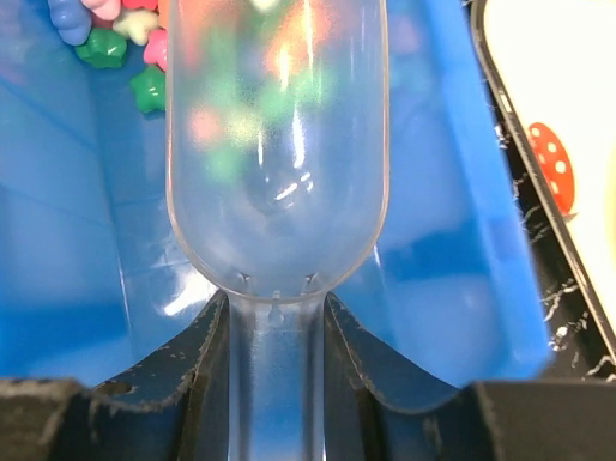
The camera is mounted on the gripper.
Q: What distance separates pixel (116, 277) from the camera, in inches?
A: 8.9
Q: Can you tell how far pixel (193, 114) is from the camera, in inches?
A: 4.6
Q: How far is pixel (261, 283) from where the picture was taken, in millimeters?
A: 117
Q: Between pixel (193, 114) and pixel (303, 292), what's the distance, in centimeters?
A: 5.3
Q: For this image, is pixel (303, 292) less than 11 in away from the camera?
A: Yes
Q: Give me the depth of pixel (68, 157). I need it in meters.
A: 0.194
